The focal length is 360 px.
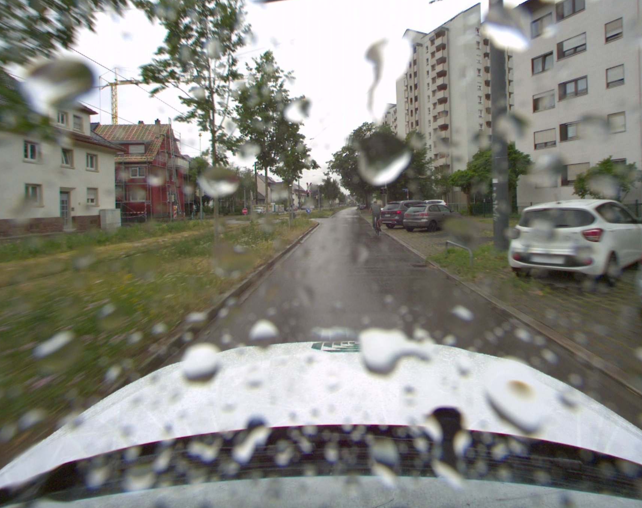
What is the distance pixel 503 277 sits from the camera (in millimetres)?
6550

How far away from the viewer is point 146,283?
534cm

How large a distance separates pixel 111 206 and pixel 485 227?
30.1 metres

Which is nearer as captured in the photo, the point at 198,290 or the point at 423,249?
the point at 198,290

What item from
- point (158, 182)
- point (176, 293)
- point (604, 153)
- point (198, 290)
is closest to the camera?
point (176, 293)

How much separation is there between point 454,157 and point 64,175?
206ft

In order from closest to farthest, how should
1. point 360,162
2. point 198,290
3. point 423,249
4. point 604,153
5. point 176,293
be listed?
1. point 176,293
2. point 198,290
3. point 423,249
4. point 604,153
5. point 360,162

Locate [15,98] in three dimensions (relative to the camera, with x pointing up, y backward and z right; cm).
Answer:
(128, -297, -253)

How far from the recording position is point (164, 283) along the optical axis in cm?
616

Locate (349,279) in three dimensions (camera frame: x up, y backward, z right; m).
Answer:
(-0.48, -7.51, 0.59)

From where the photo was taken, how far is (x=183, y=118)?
7.64 meters

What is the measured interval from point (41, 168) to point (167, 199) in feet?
62.5

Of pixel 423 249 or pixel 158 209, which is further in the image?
pixel 158 209

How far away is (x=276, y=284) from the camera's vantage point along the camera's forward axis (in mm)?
7255

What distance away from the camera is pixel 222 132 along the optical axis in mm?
8354

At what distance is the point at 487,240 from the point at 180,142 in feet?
147

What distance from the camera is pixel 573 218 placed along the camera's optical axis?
6.32 meters

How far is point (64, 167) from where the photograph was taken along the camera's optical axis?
1042 inches

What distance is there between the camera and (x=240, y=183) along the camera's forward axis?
7232 cm

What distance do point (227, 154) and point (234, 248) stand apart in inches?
103

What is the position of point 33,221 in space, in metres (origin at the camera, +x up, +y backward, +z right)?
(2.18, -24.24, -18.53)

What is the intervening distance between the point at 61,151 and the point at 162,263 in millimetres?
24352

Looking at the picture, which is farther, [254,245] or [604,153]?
[604,153]
